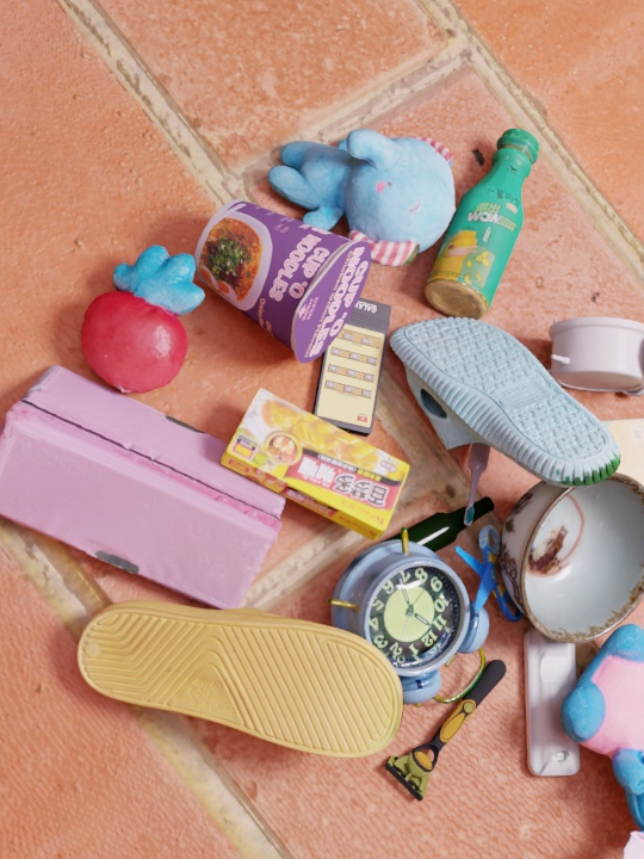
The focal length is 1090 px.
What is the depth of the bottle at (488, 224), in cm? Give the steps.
Edges: (523, 129), (449, 315)
True size across the line of sight ≈ 20.1 cm
Apparent size = √((523 - 449)² + (315 - 129)²) = 200 px
Depth = focal length · true size / apparent size = 1090 · 20.1 / 200 = 109.5 cm
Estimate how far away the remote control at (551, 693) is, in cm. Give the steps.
Edges: (535, 630), (539, 777)
True size across the line of sight ≈ 13.6 cm
Apparent size = √((539 - 535)² + (777 - 630)²) = 147 px
Depth = focal length · true size / apparent size = 1090 · 13.6 / 147 = 100.8 cm
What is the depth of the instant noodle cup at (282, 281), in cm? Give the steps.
Edges: (194, 253), (353, 308)
True size across the line of sight ≈ 15.0 cm
Apparent size = √((353 - 194)² + (308 - 253)²) = 168 px
Depth = focal length · true size / apparent size = 1090 · 15.0 / 168 = 97.3 cm
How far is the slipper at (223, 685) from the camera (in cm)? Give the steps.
Edges: (80, 640), (404, 705)
True size across the line of sight ≈ 26.9 cm
Apparent size = √((404 - 80)² + (705 - 640)²) = 330 px
Depth = focal length · true size / apparent size = 1090 · 26.9 / 330 = 88.9 cm
